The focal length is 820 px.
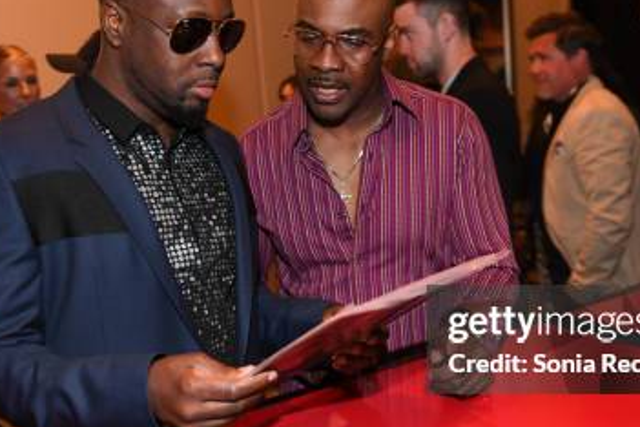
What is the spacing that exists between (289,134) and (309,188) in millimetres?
151

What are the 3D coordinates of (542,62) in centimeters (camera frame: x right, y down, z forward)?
(95, -65, 352)

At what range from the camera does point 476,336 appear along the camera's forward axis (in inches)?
58.1

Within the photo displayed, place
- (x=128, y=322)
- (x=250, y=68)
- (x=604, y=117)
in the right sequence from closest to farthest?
(x=128, y=322), (x=604, y=117), (x=250, y=68)

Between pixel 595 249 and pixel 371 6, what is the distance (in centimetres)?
169

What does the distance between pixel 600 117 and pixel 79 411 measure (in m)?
2.51

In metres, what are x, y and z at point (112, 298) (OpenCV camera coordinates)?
(-0.35, 0.14, 1.38)

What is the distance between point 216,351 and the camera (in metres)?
1.52

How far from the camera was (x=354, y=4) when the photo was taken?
1833mm

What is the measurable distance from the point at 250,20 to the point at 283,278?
265 centimetres

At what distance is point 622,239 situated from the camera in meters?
3.12

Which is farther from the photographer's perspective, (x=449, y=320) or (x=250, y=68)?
(x=250, y=68)

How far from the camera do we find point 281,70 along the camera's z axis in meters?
4.59

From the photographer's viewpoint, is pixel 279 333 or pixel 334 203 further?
pixel 334 203

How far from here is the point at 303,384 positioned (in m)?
1.75

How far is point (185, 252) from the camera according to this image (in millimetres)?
1503

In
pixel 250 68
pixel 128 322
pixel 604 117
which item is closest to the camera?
pixel 128 322

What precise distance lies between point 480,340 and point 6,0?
283cm

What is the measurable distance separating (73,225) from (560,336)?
976 millimetres

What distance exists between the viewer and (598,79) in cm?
356

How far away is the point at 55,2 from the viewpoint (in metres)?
3.67

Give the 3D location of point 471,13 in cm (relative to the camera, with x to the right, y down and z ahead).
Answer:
(61, -80, 331)
